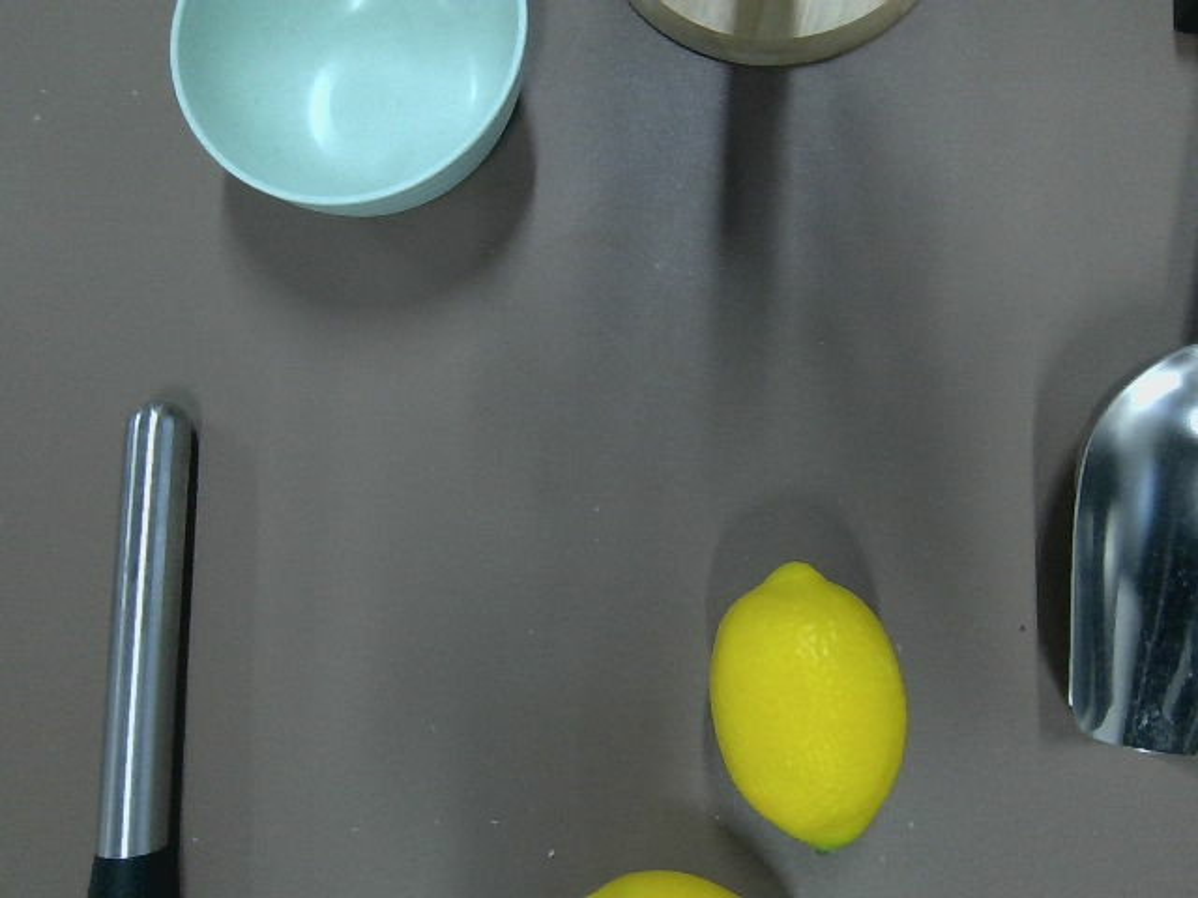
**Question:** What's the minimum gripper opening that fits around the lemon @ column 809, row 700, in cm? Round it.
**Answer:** ~7 centimeters.

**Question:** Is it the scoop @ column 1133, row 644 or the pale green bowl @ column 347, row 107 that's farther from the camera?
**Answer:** The pale green bowl.

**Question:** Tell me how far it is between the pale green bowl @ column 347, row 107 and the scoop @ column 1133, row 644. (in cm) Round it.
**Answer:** ~37 centimeters.

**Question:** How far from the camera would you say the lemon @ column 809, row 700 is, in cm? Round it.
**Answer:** ~27 centimeters.

